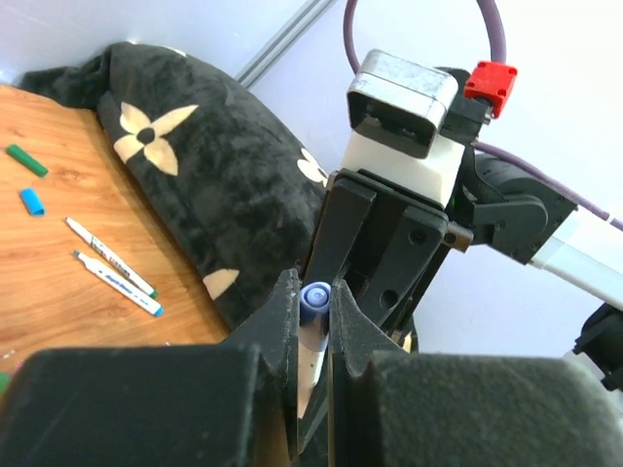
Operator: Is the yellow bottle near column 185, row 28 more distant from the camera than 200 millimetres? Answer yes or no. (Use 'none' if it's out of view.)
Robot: none
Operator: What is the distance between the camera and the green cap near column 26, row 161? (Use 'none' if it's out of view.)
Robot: About 422 millimetres
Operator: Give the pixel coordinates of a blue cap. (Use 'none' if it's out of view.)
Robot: column 32, row 201
